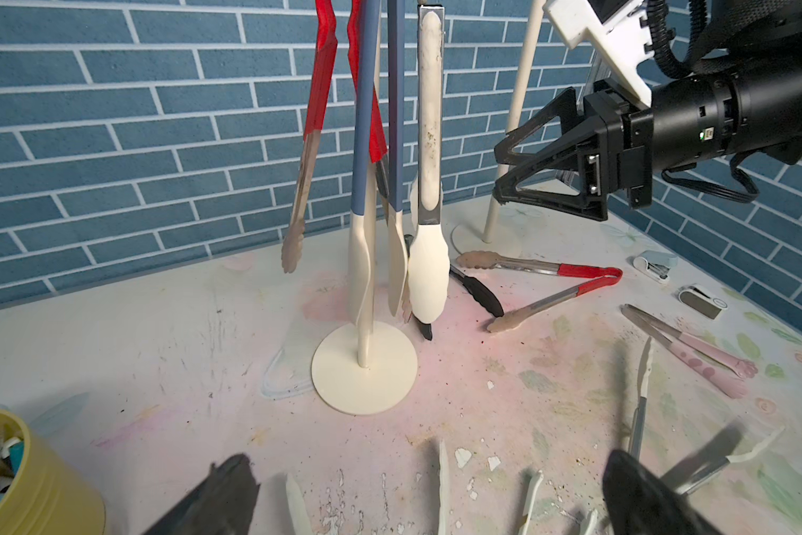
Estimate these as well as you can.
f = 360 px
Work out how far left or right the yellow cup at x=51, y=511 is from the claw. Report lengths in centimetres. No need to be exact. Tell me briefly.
From here, 26 centimetres left.
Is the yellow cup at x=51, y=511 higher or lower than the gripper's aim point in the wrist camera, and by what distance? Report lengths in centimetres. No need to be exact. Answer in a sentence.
Shift 17 centimetres down to line up.
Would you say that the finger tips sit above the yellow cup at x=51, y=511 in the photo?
Yes.
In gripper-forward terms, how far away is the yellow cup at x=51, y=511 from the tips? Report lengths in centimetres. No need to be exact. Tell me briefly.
Around 8 centimetres to go.
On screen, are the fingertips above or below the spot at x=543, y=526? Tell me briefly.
In the frame, the fingertips are above the spot at x=543, y=526.
